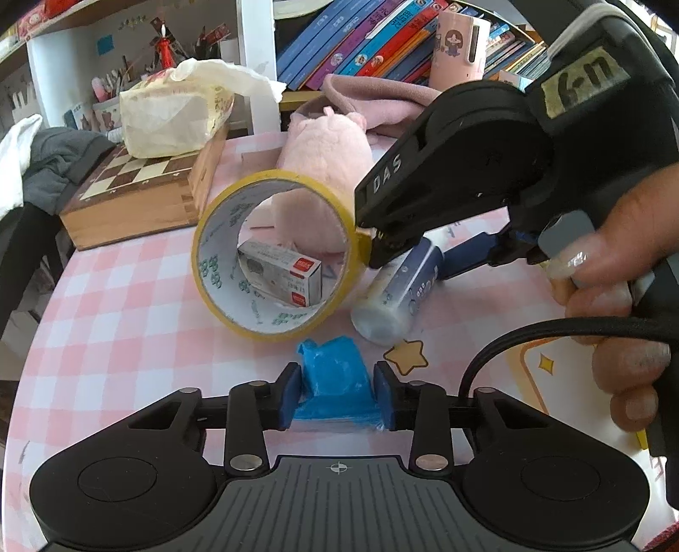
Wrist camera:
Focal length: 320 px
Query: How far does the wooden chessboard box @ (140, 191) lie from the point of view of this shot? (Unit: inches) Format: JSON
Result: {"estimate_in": 8.5}
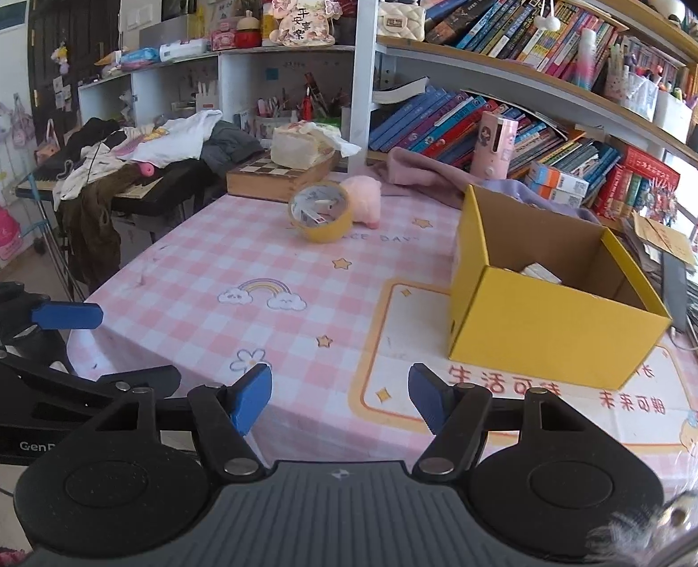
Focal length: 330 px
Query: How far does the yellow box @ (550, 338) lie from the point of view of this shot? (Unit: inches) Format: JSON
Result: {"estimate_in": 10.7}
